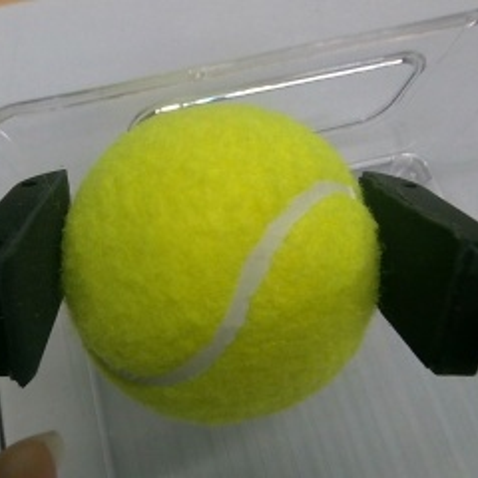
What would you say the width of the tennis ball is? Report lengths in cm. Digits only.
7
